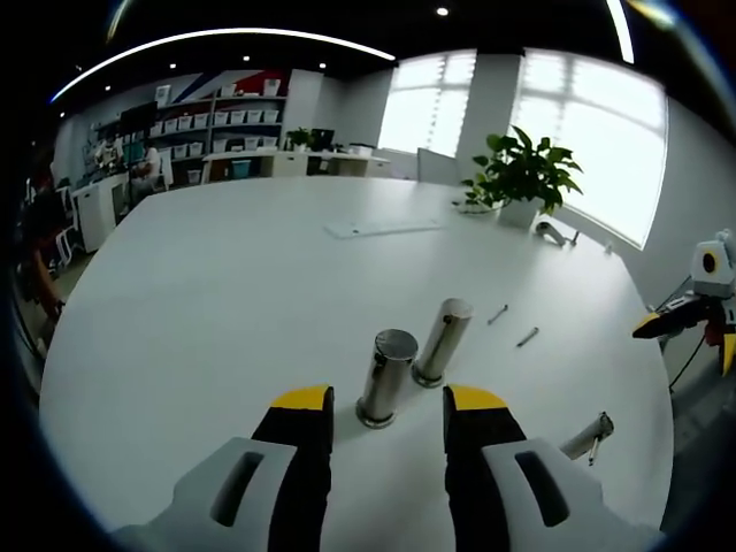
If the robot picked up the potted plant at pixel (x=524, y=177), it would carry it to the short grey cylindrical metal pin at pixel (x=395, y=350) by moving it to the left in the frame.
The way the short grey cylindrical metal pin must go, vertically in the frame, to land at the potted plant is up.
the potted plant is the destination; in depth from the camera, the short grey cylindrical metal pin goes farther
